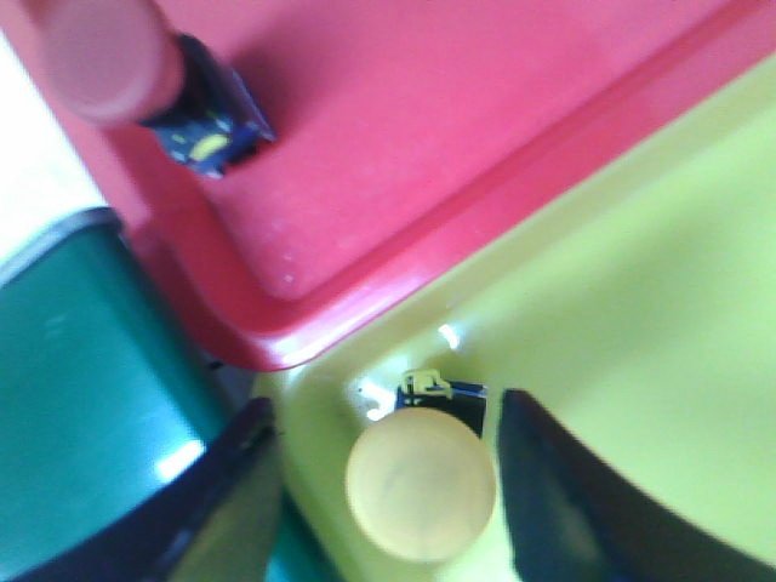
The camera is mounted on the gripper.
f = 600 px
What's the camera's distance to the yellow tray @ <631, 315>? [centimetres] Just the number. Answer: 21.0
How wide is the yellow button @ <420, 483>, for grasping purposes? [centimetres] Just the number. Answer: 3.8
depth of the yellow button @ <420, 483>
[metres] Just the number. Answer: 0.150
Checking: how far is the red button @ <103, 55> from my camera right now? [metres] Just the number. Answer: 0.160
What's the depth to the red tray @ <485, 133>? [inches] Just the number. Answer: 8.6
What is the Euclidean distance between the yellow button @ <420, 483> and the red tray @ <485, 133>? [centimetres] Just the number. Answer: 12.7
